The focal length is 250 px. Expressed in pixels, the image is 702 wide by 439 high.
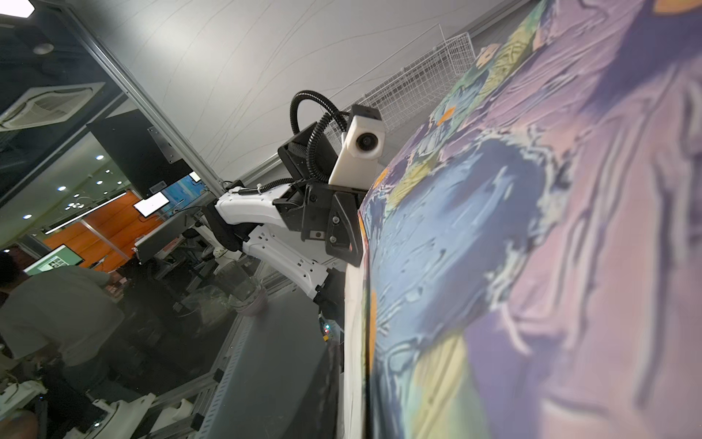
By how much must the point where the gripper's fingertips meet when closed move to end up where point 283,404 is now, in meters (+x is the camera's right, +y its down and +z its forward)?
(-0.171, 0.344, 0.453)

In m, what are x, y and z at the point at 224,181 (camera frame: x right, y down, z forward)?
(-0.425, -0.096, 0.773)

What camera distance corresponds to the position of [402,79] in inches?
25.92

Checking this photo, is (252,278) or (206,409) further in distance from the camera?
(252,278)

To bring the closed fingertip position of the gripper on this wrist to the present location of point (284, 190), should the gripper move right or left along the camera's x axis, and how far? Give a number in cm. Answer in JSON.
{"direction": "left", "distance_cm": 12.2}

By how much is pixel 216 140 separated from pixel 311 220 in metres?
0.62

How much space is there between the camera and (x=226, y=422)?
58.9cm

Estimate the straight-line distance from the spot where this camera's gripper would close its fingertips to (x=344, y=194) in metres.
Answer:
0.17

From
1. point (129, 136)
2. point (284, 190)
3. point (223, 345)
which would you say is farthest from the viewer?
point (223, 345)

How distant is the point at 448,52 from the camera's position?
0.63 meters

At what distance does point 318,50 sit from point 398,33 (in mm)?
205

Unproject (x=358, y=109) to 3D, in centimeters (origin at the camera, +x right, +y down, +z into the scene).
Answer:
(-0.1, -9.3, 23.5)

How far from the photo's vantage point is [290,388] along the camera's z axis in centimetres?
57.0

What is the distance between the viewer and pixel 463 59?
0.63 metres

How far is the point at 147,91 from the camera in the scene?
664mm

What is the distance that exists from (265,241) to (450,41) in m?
0.63

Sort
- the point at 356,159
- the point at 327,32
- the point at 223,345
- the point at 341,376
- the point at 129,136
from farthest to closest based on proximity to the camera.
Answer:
the point at 223,345
the point at 129,136
the point at 327,32
the point at 341,376
the point at 356,159

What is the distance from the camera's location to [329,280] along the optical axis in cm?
54.3

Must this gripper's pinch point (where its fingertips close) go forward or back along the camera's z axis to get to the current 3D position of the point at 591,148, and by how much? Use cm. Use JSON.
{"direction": "back", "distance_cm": 5.2}

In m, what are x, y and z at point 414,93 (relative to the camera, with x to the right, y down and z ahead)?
(0.149, -0.305, 0.672)

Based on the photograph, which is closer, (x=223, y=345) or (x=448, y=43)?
(x=448, y=43)

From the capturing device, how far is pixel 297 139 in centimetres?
30.4

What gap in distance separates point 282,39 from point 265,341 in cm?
78.2

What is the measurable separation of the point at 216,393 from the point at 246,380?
108 millimetres

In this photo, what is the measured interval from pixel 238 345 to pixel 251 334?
0.152ft

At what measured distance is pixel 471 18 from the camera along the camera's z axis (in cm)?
61.3

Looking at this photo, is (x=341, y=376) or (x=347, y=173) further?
(x=341, y=376)
